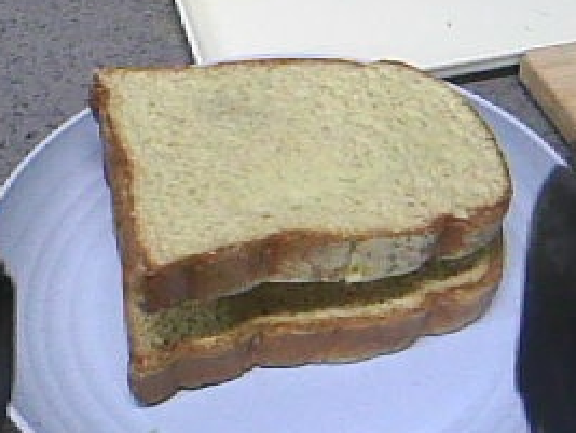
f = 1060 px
How far into the scene is point column 354, row 7, counting from the camera?
A: 924 mm
B: 544 mm
=> B
Report the depth value at point column 561, row 311.
A: 445 mm
B: 217 mm
C: 105 mm
D: 51 mm
=> C
how far away is point column 572, row 50 from the camera in this shot
A: 222 mm
B: 487 mm
=> B
Tell me how far into the scene point column 374, row 175 sits, measured from the camera.
A: 639 mm
B: 366 mm
=> B
